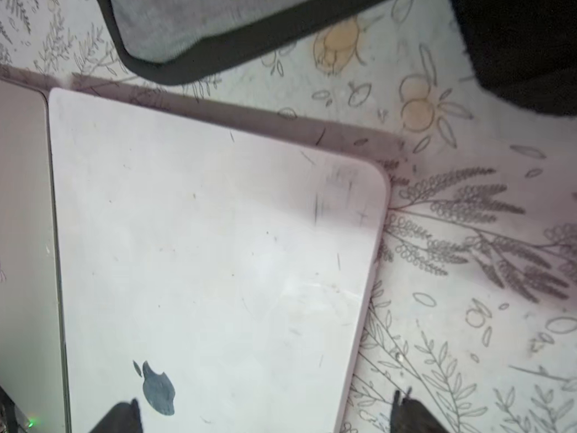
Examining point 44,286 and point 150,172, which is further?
point 44,286

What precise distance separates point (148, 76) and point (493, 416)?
0.183m

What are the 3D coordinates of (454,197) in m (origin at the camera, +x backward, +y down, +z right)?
(-0.127, -0.006, 0.055)

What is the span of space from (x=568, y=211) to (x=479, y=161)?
0.088 ft

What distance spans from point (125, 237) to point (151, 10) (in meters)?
0.115

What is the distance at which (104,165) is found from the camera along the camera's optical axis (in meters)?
0.205

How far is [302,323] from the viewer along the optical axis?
154 mm

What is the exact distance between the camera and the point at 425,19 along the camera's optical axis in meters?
0.121

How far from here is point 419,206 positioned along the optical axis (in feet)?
0.439

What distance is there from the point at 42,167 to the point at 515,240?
269 millimetres

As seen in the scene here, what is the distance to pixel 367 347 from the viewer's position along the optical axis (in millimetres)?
157

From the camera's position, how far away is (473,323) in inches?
5.24

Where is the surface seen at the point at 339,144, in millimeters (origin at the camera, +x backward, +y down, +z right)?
(-144, -26, 19)

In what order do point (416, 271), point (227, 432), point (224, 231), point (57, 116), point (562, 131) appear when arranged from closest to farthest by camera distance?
point (562, 131) → point (416, 271) → point (224, 231) → point (227, 432) → point (57, 116)

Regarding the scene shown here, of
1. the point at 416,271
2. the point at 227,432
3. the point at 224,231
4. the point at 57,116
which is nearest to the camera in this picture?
the point at 416,271

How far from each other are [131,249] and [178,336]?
0.052 metres

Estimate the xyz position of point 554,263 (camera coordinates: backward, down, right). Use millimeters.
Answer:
(-118, 13, 80)

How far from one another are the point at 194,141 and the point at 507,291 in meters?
0.134

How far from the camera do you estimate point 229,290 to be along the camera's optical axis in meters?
0.173

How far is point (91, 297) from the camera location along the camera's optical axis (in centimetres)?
23.9

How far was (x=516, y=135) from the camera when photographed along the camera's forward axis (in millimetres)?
116

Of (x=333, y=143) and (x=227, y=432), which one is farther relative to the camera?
(x=227, y=432)
